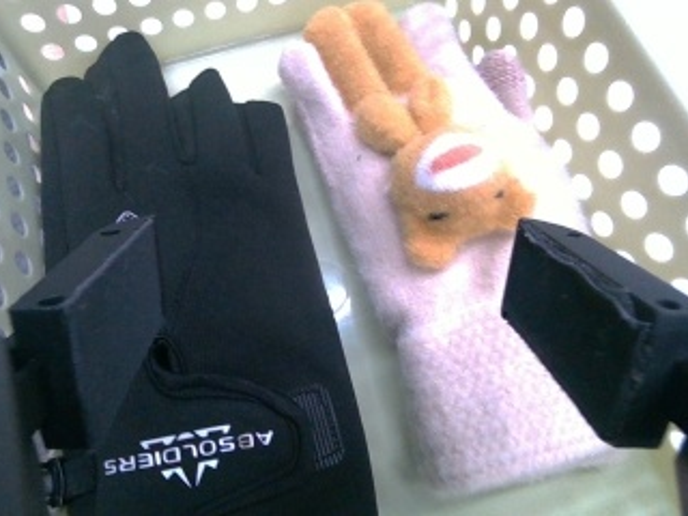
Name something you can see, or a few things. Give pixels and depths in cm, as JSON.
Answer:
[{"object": "black glove", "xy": [216, 248], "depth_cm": 16.1}, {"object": "pink glove", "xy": [450, 355], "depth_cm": 14.3}, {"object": "perforated basket", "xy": [667, 119], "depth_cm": 13.9}]

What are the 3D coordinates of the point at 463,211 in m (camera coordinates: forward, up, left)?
(0.144, 0.014, -0.036)

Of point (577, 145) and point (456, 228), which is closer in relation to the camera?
point (456, 228)

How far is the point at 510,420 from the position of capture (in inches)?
5.40

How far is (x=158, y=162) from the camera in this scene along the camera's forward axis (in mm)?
170

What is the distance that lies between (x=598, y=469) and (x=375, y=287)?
0.347ft

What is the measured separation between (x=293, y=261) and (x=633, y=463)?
0.469 feet

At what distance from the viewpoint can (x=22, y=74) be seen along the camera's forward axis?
19.0 cm

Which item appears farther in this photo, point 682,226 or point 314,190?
point 314,190

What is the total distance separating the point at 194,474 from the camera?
13.3 centimetres

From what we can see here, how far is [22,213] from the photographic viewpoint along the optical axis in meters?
0.159

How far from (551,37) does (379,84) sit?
62 mm

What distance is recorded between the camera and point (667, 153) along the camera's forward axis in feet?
0.463

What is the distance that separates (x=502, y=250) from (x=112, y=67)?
17.1cm

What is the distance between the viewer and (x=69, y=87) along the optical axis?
0.178m

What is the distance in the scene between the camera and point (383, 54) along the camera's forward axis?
7.57 inches

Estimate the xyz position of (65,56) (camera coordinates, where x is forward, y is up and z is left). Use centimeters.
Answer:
(19.8, 9.1, 12.5)

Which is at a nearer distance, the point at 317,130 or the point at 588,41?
the point at 588,41
